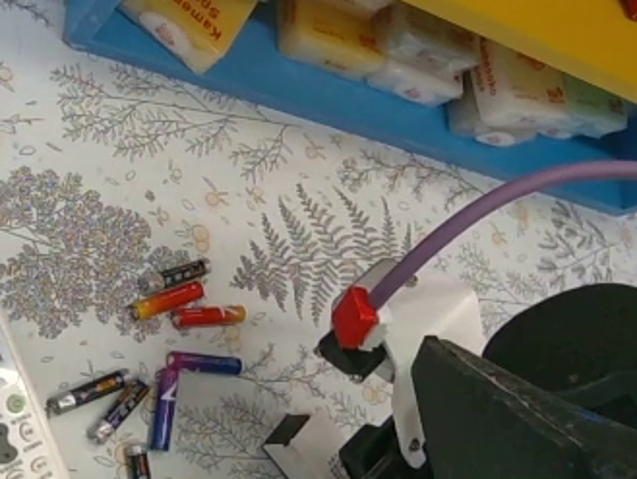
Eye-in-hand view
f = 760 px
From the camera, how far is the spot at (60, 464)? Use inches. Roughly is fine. 13
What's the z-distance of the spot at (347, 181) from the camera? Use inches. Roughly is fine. 21
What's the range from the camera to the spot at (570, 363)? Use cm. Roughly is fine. 23
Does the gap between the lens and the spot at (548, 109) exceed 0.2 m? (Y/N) Y.
